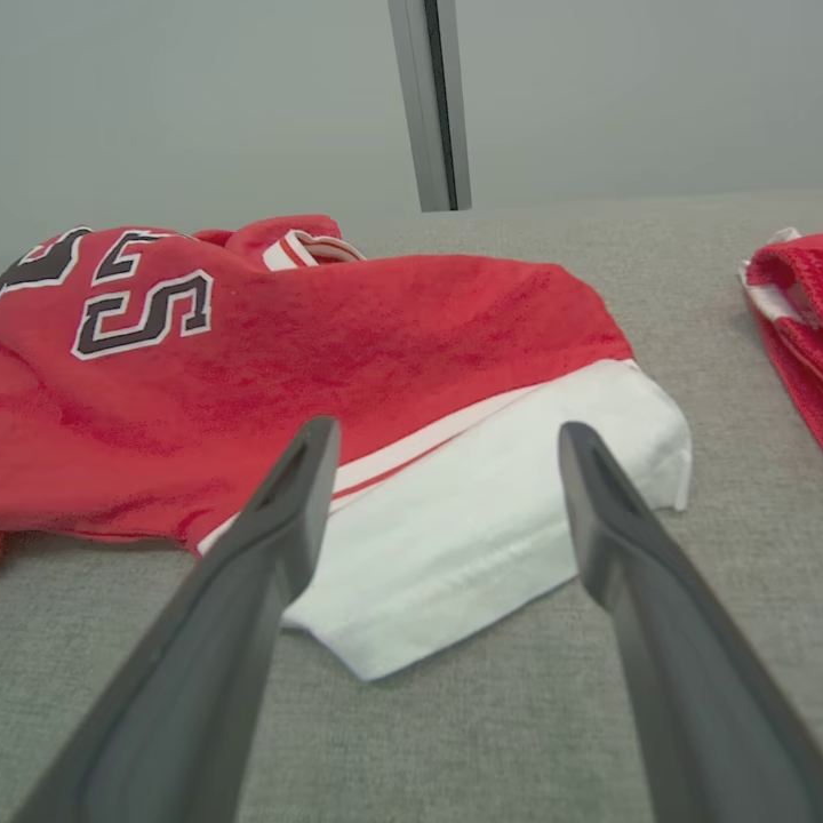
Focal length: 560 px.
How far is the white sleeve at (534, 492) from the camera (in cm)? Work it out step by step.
True size ≈ 12.7 cm
Endpoints: (302, 630), (679, 408)
Size in the image = √((679 − 302)² + (630 − 408)²) = 438 px
Distance from the camera = focal length × true size / size in the image = 560 × 12.7 / 438 = 16.2 cm
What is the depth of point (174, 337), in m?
0.202
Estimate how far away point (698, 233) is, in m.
0.320
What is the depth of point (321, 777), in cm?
13.2
